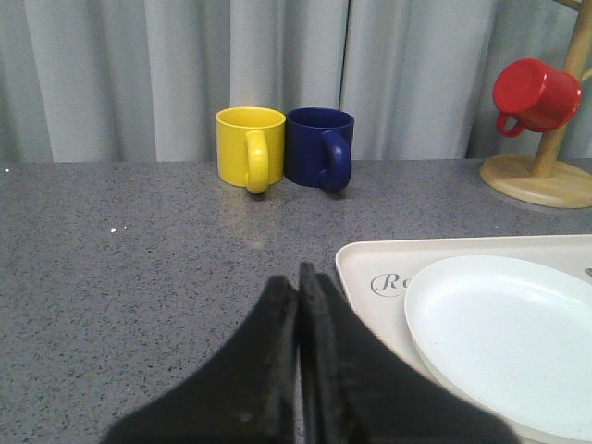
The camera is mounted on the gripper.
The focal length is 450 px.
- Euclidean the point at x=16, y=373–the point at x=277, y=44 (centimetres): 47.1
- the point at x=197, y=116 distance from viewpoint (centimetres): 62.9
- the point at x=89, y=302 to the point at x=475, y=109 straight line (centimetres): 56.9
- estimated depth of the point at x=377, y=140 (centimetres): 67.7
